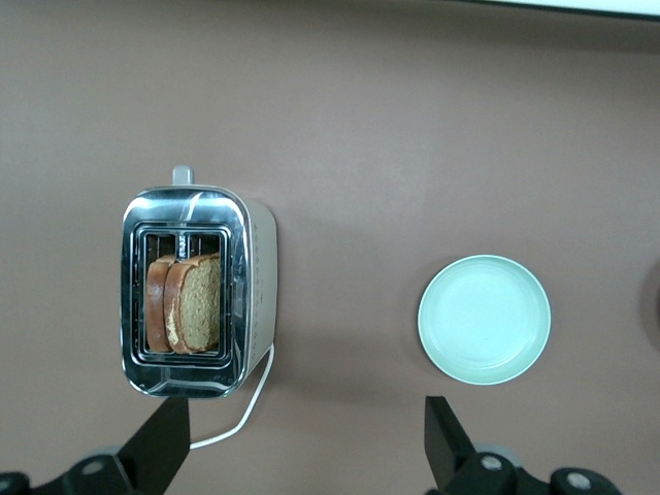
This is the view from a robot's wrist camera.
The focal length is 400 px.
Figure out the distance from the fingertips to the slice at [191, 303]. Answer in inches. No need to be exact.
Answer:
12 in
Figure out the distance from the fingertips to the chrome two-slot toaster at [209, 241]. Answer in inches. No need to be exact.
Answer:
14 in
